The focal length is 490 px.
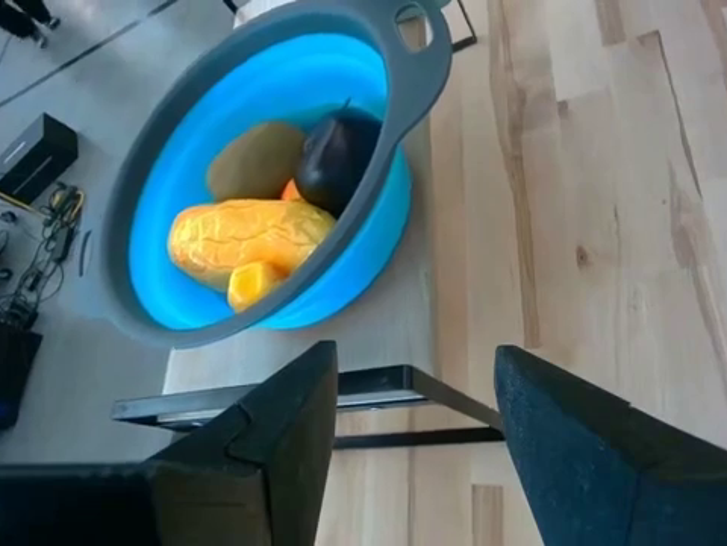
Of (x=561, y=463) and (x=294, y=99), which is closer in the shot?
(x=561, y=463)

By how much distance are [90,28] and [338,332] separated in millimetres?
4302

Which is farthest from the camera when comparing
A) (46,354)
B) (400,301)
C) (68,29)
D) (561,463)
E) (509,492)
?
(68,29)

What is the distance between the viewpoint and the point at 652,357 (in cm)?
31.9

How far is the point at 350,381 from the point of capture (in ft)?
0.71

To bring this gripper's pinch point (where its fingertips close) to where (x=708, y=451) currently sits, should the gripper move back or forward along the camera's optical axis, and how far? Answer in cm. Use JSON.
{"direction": "back", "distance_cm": 4.8}

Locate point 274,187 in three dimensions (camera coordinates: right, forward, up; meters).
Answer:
(-0.053, 0.299, 0.052)

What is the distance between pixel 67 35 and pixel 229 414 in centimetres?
472.9

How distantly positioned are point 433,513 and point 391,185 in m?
0.24

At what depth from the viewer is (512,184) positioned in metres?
0.42

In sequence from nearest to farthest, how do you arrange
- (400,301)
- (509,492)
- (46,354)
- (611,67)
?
(400,301)
(509,492)
(611,67)
(46,354)

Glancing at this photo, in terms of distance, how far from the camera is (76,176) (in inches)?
110.73

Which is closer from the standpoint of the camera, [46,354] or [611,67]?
[611,67]

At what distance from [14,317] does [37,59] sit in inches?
96.93

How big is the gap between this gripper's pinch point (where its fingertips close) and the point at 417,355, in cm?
13.8

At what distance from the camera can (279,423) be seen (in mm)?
69

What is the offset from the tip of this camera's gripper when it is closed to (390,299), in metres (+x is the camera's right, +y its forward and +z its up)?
(0.002, 0.155, 0.006)

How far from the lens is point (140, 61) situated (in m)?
2.96

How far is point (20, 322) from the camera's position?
8.433 feet

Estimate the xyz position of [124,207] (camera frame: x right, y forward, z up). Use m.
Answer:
(-0.146, 0.301, 0.040)

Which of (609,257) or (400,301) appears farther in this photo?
(609,257)

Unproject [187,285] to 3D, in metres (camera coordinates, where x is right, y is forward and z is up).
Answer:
(-0.100, 0.280, -0.007)

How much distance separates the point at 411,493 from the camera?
36.5 centimetres

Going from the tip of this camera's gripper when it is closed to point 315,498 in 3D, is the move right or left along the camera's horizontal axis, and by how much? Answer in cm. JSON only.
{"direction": "left", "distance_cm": 2.0}

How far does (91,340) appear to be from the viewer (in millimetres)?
2195

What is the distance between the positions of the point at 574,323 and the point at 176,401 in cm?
27.2
